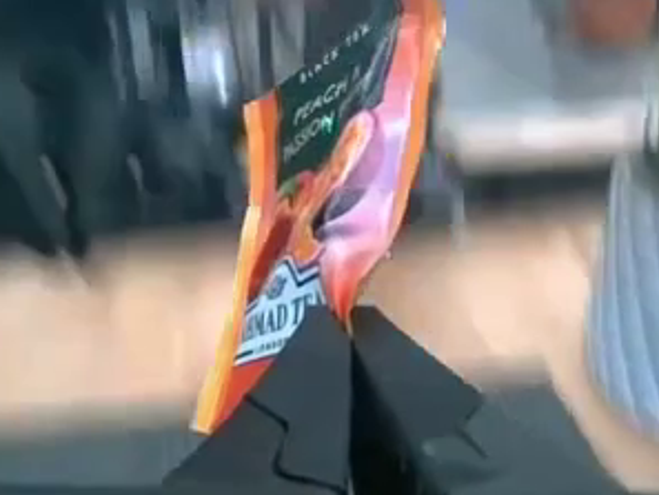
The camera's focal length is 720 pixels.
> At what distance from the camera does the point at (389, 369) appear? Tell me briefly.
Looks like 8.5 centimetres.
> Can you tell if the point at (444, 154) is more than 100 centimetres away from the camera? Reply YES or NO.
NO
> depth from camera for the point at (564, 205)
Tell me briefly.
Somewhere near 58.1 centimetres.
